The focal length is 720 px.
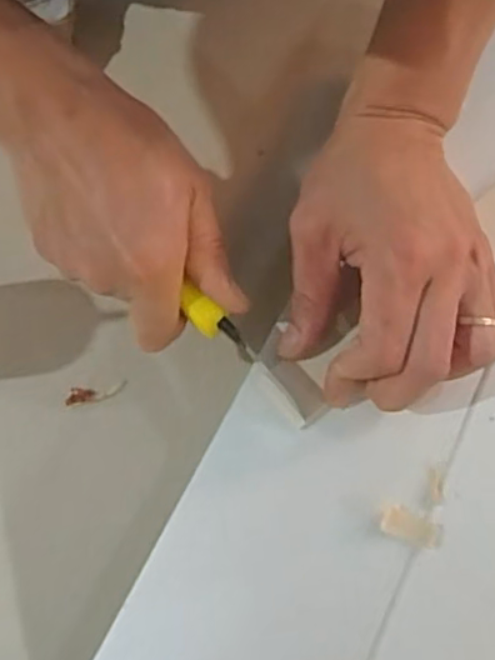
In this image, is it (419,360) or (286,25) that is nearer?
(419,360)

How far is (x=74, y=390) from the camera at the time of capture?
41.3cm

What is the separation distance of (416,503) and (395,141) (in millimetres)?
163

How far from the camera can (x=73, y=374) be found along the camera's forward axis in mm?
416

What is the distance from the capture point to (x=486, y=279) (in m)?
0.325

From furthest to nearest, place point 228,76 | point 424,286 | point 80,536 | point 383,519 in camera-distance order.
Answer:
point 228,76 > point 80,536 > point 383,519 > point 424,286

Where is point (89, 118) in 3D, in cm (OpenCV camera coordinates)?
(-7.0, -9.4, 31.8)

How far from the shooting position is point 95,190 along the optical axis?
1.067ft

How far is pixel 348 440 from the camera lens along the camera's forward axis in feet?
1.136

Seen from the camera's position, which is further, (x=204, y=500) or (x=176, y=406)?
(x=176, y=406)

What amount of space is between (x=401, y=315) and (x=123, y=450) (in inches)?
6.91

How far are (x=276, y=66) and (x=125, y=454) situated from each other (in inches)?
10.11

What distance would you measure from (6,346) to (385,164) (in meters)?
0.238

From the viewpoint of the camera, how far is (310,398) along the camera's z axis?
351 millimetres

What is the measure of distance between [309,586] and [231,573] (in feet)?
0.114

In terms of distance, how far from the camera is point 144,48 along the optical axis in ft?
1.547

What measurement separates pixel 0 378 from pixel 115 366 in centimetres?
6.3

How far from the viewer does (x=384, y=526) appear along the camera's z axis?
334 millimetres

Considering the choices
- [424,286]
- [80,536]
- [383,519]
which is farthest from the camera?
[80,536]

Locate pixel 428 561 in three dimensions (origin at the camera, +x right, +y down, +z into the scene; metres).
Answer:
(0.079, 0.098, 0.329)

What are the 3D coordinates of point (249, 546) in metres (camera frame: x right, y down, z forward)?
(0.002, 0.093, 0.343)

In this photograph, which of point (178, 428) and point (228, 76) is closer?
point (178, 428)

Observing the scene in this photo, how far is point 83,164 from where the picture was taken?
322 mm
